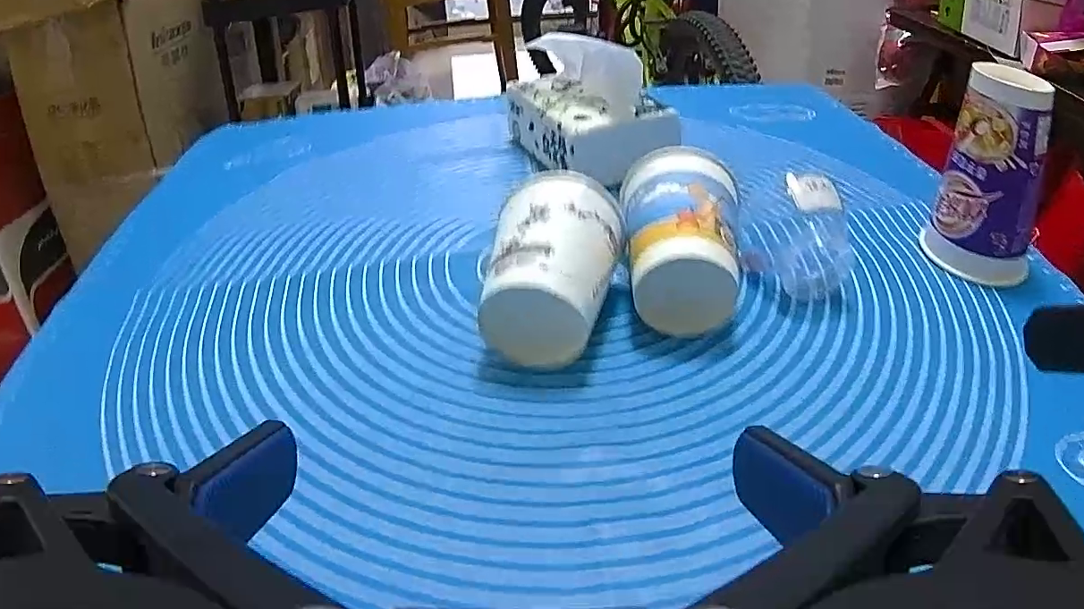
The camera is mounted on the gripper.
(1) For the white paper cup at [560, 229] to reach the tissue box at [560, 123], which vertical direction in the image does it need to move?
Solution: Up
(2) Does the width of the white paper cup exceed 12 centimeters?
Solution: No
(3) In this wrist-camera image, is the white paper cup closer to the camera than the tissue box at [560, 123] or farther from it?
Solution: Closer
